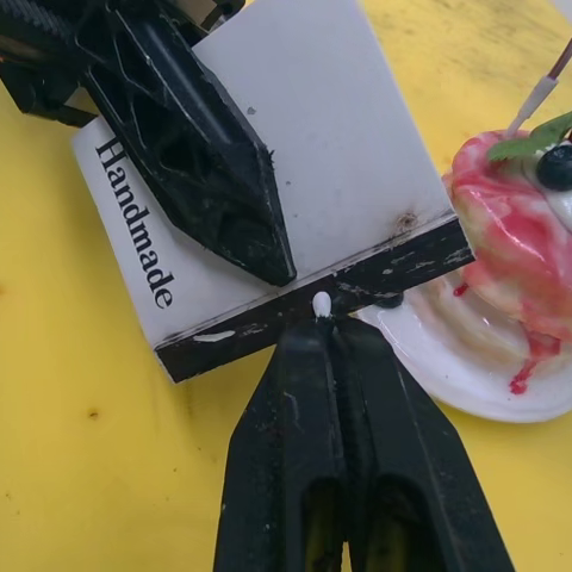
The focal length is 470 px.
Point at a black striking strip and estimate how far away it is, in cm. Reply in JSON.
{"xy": [441, 250], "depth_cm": 10.4}
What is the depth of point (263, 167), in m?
0.099
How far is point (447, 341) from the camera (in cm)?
17.6
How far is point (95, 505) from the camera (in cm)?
12.9
